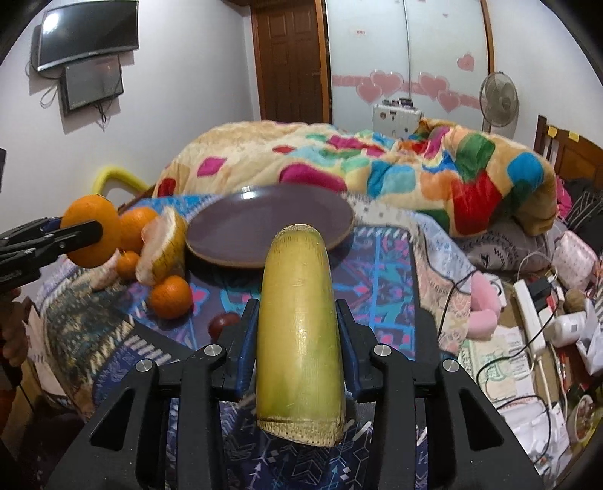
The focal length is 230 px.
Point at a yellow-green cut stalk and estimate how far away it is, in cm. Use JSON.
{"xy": [300, 369], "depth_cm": 7.2}
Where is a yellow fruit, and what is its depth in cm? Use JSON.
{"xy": [99, 208], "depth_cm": 13.8}
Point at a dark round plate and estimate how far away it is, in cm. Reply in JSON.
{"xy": [235, 230], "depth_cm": 26.8}
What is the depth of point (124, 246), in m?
0.225
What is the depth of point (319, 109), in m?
2.272
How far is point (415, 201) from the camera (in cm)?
44.4
